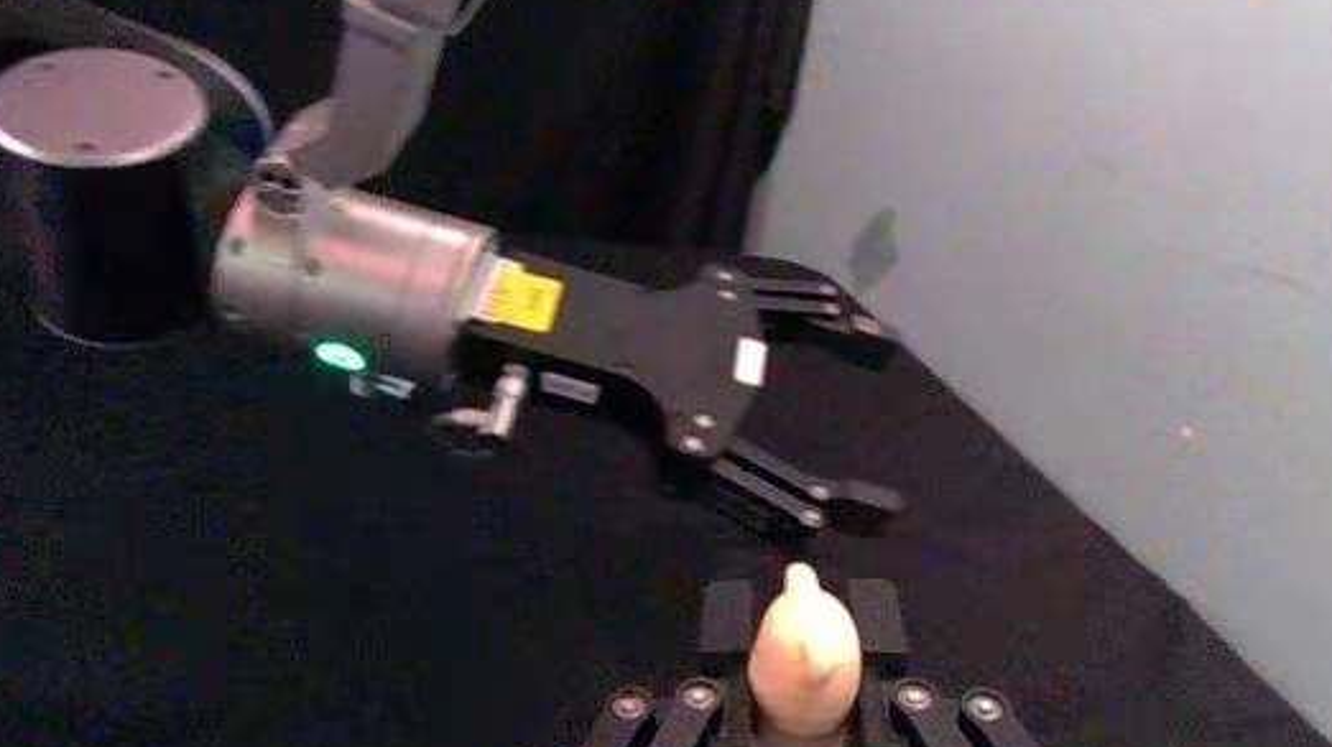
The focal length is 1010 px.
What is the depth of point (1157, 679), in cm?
44.0
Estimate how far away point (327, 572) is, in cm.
38.7
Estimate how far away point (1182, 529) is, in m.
0.519
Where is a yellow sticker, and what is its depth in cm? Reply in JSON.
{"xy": [521, 299], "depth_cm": 33.2}
